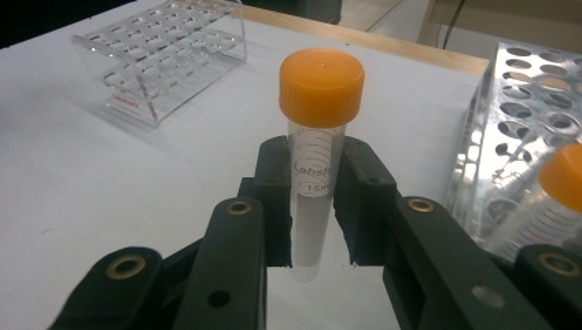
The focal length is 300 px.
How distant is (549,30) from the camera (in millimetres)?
1149

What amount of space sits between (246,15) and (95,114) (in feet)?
1.126

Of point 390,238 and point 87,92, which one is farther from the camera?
point 87,92

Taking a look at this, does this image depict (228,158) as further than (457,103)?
No

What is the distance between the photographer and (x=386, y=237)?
79 millimetres

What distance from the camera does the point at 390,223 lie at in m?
0.076

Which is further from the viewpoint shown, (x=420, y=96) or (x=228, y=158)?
(x=420, y=96)

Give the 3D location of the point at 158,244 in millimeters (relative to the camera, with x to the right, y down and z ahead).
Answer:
(-92, 55, 206)

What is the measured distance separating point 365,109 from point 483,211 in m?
0.193

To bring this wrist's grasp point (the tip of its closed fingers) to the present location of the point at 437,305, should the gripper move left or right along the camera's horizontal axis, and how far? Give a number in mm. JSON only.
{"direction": "right", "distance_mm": 17}

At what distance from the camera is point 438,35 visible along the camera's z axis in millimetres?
1379

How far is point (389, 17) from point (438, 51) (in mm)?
2126

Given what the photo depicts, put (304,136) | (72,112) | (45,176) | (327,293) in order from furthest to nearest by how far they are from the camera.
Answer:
(72,112)
(45,176)
(327,293)
(304,136)

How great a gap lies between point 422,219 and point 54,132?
342 millimetres

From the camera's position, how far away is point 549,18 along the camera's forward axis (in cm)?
112.5

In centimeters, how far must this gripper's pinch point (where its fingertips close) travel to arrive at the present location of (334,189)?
1.9

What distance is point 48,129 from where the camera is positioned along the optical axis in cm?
29.0

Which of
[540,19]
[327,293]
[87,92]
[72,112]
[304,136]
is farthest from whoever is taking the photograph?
[540,19]

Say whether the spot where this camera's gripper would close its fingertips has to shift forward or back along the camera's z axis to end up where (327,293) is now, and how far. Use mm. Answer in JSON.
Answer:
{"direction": "forward", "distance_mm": 71}

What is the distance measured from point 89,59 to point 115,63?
0.127 feet

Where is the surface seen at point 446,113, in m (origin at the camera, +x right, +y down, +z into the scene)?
(0.163, -0.053, 0.310)

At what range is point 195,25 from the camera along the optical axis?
0.296 meters

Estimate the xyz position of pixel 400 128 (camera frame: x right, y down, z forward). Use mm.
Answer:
(107, -35, 293)

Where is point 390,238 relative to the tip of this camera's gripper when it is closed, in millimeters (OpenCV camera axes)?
(17, 12, -35)

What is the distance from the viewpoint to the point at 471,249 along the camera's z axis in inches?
2.31

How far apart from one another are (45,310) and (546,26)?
5.296 ft

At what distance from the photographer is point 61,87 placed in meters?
0.341
